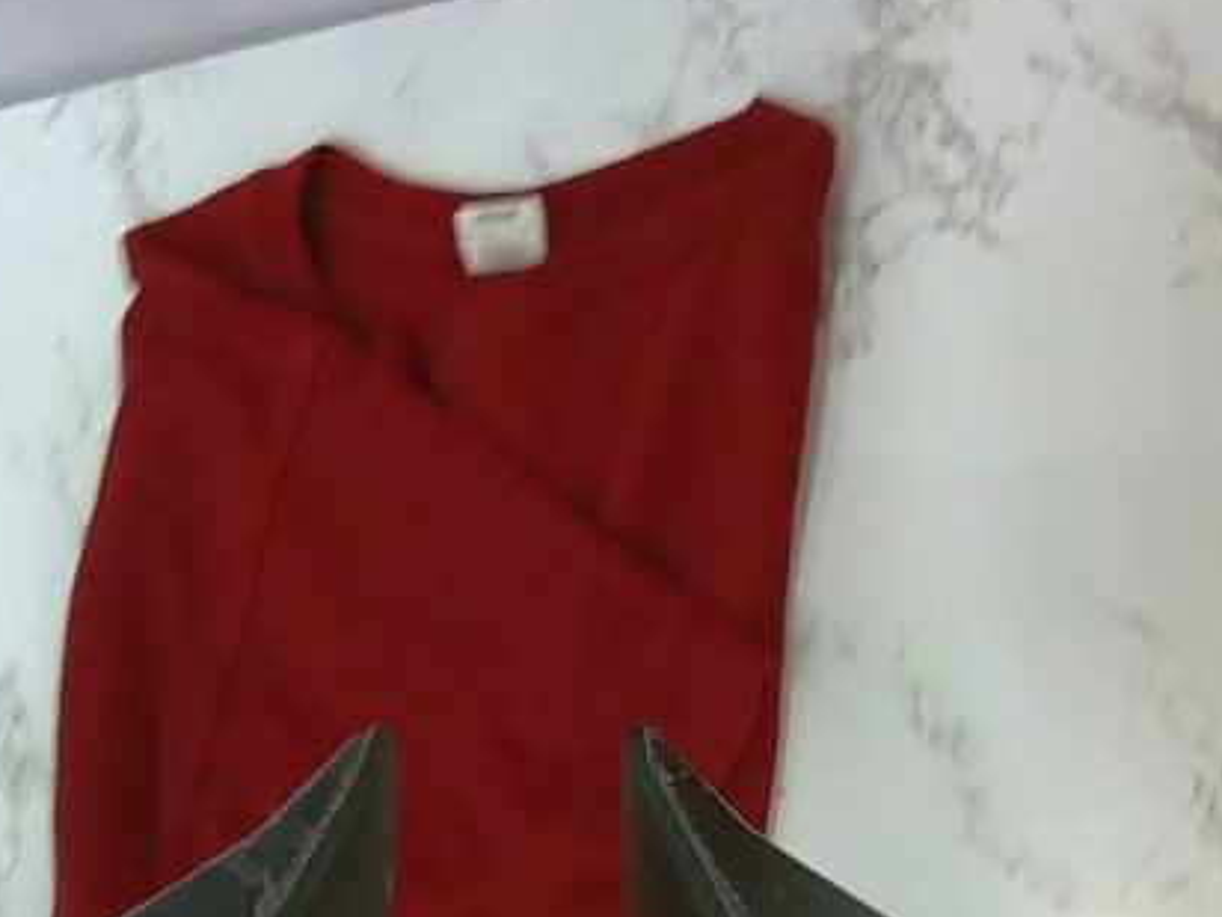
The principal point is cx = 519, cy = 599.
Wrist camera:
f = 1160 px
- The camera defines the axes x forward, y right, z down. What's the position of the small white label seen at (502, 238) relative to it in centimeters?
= 36.2, -0.5, -11.3
